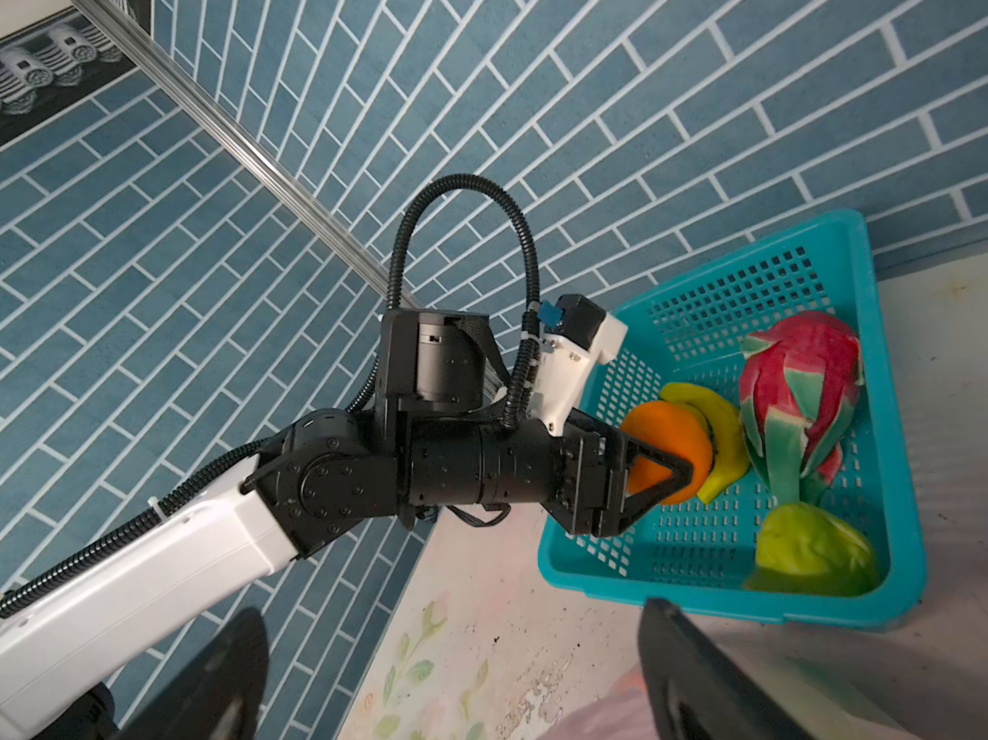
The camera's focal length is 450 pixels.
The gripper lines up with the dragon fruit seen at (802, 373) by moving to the right.
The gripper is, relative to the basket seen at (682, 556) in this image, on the left.
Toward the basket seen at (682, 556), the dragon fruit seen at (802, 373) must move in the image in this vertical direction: down.
